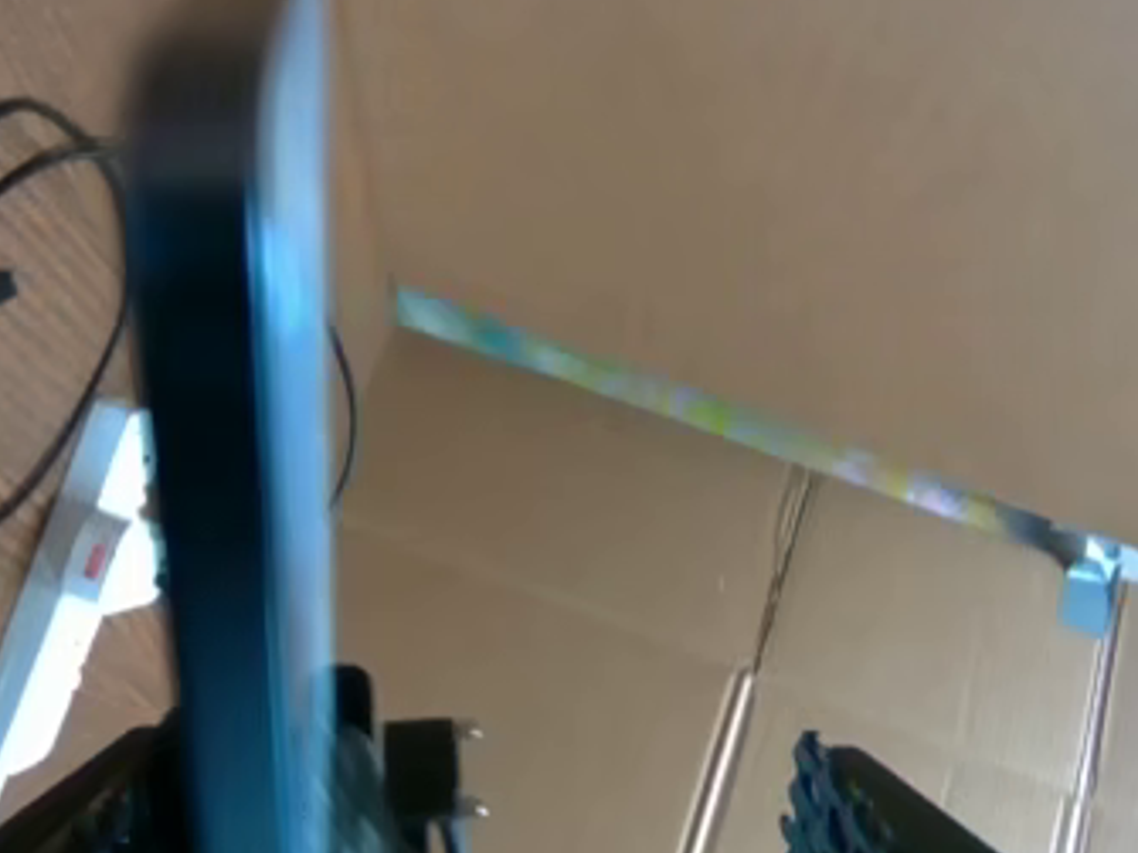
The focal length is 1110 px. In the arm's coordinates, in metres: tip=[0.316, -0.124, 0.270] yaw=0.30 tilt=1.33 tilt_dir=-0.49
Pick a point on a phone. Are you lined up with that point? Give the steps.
Phone: at (232, 429)
Going straight down, the gripper lands: left of the image
Error right in the image ≈ 0.013 m
Error up in the image ≈ 0.040 m
Image right, in the arm's axes = (cos(yaw), sin(yaw)) = (cos(0.30), sin(0.30)) = (0.955, 0.296)
Image up, in the arm's axes = (-sin(yaw), cos(yaw)) = (-0.296, 0.955)
Move = error right · image right + error up · image up = 0.013 · (0.955, 0.296) + 0.040 · (-0.296, 0.955) = (0.001, 0.042) m
Goal = tip + move = (0.316, -0.124) + (0.001, 0.042) = (0.317, -0.082) m
Distance to move = √(0.001² + 0.042²) = 0.042 m
Lined up (within 0.02 m)? 0.042 ≥ 0.02, so no
